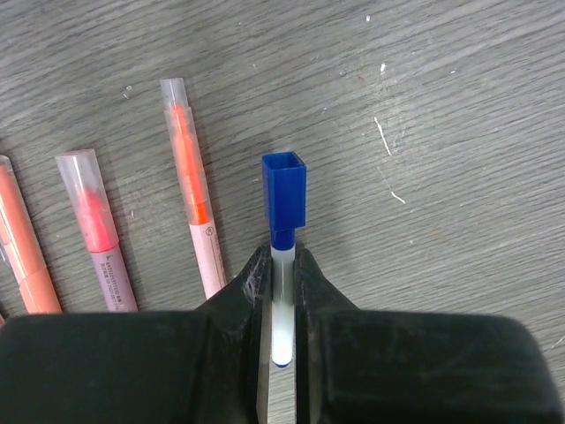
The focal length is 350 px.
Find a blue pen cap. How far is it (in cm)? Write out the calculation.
Location: (283, 168)
Opposite edges: (284, 153), (284, 249)
Size in pixels = 249 - 153 = 96 px
Actual size ~ 3.5 cm
Depth = focal length * actual size / size in pixels = 350 * 3.5 / 96 = 12.8 cm
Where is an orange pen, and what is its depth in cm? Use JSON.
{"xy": [20, 246], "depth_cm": 13.6}
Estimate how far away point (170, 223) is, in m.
0.144
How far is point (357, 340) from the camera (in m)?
0.035
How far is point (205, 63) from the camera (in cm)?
12.2
